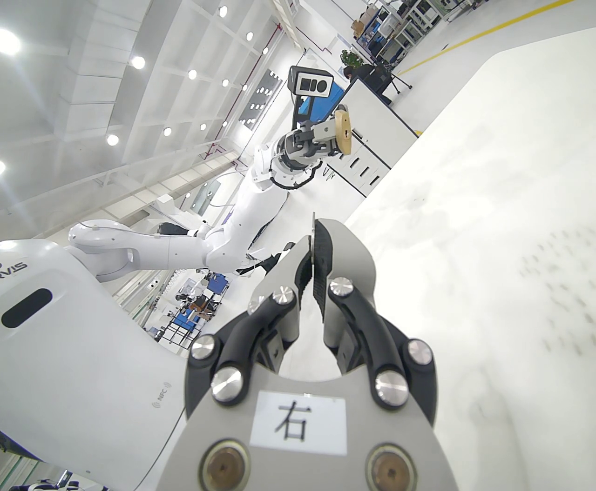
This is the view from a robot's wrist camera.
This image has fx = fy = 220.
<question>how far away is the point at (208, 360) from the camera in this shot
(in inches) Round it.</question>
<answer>That's 3 inches.</answer>
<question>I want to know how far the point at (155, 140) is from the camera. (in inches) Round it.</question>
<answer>About 184 inches.</answer>
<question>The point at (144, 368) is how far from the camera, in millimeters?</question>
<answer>That's 341 millimeters.</answer>
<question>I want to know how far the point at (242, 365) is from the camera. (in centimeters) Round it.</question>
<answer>The depth is 6 centimeters.</answer>
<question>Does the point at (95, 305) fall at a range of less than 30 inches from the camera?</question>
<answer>Yes</answer>
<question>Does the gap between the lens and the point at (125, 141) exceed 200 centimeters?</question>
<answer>Yes</answer>
